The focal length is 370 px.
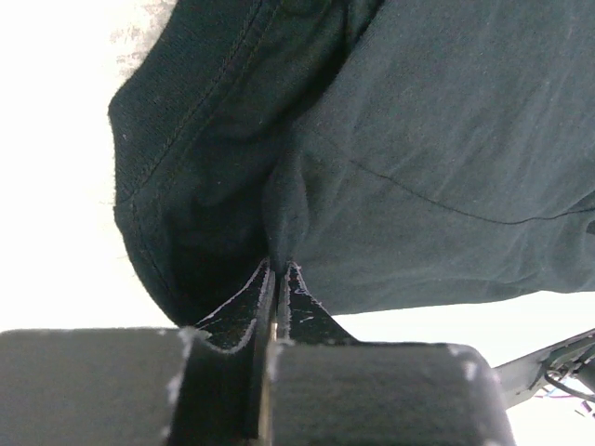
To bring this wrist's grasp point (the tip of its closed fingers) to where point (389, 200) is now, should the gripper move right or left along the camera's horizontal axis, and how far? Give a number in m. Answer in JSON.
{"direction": "right", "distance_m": 0.047}

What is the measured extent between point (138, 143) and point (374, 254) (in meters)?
0.111

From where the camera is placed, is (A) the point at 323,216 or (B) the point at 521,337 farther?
(B) the point at 521,337

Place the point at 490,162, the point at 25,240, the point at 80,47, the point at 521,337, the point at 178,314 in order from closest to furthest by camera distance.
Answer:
the point at 80,47
the point at 25,240
the point at 178,314
the point at 490,162
the point at 521,337

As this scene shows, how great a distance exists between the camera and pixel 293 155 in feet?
0.426

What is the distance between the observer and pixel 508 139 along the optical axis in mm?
167

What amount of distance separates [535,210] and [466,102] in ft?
0.337

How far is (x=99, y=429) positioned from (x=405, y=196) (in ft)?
0.508

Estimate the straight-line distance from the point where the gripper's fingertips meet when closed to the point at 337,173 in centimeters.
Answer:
4.4

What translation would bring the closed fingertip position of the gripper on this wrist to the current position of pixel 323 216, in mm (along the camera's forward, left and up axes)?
(3, -17, 22)

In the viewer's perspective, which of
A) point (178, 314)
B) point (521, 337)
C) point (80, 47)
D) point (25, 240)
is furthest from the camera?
point (521, 337)

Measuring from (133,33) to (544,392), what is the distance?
66.5 centimetres

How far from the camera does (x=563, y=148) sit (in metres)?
0.188

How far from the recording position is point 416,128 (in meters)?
0.145

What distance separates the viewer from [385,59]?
12.5cm

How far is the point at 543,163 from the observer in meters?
0.188

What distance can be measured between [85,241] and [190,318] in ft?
0.161

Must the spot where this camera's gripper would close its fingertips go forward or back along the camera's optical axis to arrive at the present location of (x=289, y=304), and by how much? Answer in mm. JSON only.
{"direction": "back", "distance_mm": 53}

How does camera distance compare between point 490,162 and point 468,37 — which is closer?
point 468,37

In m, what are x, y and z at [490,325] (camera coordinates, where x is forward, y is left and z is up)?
(0.317, -0.170, -0.088)

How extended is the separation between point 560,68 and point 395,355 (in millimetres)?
181

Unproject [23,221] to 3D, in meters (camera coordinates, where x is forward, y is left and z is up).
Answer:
(0.114, 0.086, 0.001)

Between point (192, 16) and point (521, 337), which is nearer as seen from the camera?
point (192, 16)

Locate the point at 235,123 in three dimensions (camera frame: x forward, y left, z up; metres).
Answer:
(0.120, 0.020, 0.034)

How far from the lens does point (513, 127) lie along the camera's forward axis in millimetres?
164

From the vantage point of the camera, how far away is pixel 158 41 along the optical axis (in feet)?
0.329

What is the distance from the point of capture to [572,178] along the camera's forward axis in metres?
0.205
